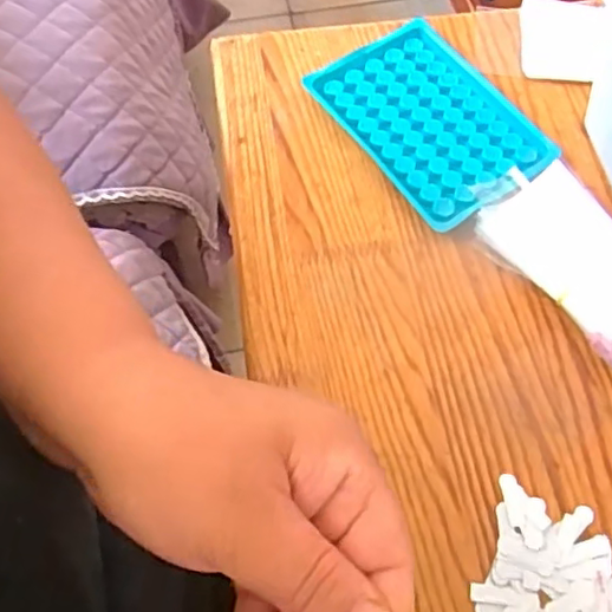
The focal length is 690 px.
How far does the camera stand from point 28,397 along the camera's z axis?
221 millimetres

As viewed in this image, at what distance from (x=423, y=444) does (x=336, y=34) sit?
263 mm

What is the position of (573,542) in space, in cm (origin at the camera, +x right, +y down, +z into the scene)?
(11.9, 10.2, 30.4)

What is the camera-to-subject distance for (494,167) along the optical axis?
15.00 inches

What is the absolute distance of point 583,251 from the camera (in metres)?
0.344

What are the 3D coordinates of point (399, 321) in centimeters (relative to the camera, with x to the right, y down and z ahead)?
(4.9, 0.6, 35.2)

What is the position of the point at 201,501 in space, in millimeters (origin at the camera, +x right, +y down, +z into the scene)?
(-28, 53, 204)

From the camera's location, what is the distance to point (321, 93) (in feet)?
1.332

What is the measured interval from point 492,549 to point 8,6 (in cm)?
56.4

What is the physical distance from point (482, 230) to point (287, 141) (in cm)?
12.6

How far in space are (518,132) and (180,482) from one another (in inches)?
11.40

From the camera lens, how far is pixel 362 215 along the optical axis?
1.237ft

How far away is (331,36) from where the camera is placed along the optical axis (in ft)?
1.413

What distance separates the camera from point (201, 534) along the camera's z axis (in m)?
0.205

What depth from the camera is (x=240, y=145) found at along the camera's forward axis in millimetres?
401

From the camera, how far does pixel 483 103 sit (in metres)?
0.400
